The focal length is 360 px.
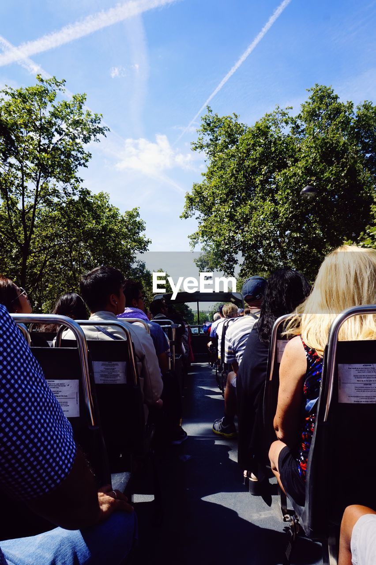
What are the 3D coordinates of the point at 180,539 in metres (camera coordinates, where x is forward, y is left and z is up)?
(2.60, 0.06, -1.83)

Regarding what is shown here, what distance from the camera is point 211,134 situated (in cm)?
2362

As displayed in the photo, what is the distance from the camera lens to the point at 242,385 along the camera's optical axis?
281 cm

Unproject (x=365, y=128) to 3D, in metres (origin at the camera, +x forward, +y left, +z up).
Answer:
(25.19, -12.26, 10.65)

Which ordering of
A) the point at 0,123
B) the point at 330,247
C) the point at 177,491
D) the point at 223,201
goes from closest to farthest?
the point at 177,491 → the point at 0,123 → the point at 330,247 → the point at 223,201

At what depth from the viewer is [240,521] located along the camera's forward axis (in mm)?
2807

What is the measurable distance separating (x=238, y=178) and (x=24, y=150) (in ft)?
35.4

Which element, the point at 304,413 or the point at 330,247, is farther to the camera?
the point at 330,247

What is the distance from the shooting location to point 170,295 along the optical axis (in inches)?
507

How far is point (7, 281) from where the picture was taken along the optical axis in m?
3.22

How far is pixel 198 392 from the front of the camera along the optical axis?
7.95 m

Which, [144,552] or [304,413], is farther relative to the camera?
[144,552]

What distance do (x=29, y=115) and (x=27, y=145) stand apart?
2.88ft

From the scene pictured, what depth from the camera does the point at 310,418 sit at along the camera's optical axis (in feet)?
5.83

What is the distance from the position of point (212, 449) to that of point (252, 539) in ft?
6.17

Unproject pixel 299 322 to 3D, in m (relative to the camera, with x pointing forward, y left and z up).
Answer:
(2.14, -0.66, -0.24)

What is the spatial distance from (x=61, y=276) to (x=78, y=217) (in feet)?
21.1

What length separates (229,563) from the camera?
2.33 meters

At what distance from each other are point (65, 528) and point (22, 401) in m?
0.45

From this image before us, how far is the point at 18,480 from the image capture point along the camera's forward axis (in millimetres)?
819

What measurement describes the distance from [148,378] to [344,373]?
1.84 metres

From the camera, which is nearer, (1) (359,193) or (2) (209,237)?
(1) (359,193)

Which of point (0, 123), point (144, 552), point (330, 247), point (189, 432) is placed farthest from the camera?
point (330, 247)
